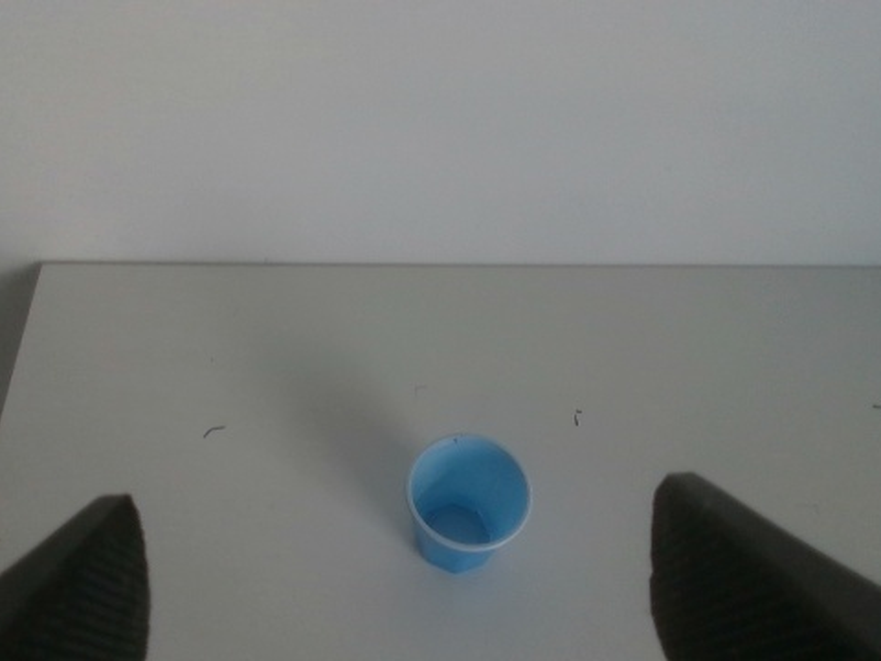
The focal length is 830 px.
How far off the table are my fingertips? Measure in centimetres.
38.9cm
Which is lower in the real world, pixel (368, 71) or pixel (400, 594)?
pixel (400, 594)
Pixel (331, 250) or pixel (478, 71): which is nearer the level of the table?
pixel (331, 250)
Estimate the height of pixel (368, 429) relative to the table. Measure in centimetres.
0.0cm
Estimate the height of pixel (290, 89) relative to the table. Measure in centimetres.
17.3cm
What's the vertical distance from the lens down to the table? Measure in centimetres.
50.2cm
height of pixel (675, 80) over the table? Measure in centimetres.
18.4cm
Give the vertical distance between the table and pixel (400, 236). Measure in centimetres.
3.6cm
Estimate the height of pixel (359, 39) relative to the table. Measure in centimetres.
21.1cm
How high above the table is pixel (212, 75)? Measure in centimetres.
18.2cm
